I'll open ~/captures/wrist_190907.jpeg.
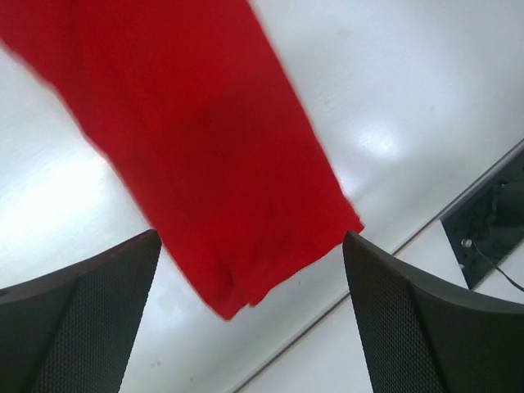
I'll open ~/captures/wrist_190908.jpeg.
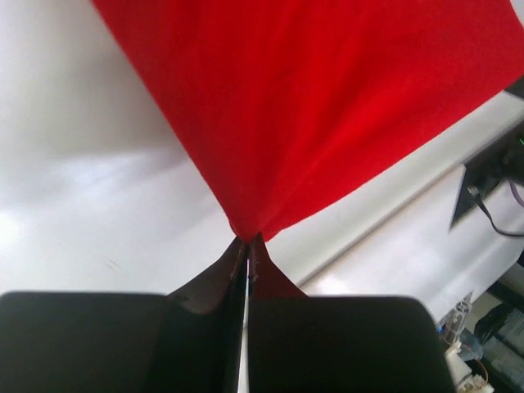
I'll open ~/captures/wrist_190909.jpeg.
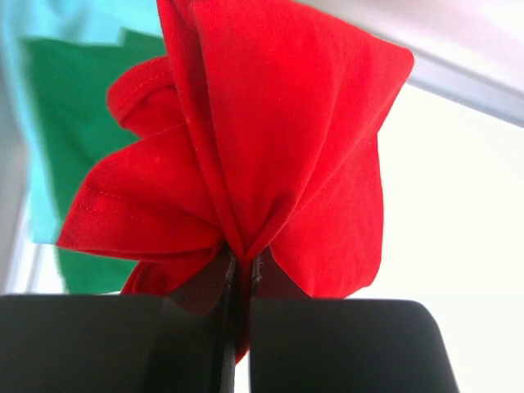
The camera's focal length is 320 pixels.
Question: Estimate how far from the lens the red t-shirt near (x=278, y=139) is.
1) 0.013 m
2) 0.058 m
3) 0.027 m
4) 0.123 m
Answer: 4)

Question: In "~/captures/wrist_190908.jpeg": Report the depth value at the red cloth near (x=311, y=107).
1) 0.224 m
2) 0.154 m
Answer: 2)

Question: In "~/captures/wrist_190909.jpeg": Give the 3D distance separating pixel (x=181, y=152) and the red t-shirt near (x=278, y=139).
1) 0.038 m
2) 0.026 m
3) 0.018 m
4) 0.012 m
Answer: 1)

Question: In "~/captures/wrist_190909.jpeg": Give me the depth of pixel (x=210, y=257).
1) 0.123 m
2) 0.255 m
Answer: 1)

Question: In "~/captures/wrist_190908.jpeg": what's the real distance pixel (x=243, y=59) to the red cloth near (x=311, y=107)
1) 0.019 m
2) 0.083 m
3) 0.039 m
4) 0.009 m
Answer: 3)

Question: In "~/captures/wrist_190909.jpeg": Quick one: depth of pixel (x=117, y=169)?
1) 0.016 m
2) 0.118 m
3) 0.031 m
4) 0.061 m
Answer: 2)

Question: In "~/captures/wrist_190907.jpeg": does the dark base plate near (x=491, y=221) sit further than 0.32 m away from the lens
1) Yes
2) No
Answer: 1)

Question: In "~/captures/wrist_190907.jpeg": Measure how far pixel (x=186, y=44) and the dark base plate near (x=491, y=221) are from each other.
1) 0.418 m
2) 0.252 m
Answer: 1)

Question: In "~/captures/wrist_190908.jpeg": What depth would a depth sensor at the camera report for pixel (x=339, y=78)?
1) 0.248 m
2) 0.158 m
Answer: 2)

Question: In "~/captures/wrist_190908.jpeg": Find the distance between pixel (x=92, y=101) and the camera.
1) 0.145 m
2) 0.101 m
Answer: 1)

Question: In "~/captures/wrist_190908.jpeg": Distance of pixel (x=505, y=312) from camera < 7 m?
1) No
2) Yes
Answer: 2)

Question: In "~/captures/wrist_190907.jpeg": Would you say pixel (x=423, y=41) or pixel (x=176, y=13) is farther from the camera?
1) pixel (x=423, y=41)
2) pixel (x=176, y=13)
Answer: 1)

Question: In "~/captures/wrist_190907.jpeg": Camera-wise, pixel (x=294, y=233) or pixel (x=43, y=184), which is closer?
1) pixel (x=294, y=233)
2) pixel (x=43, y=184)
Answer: 2)

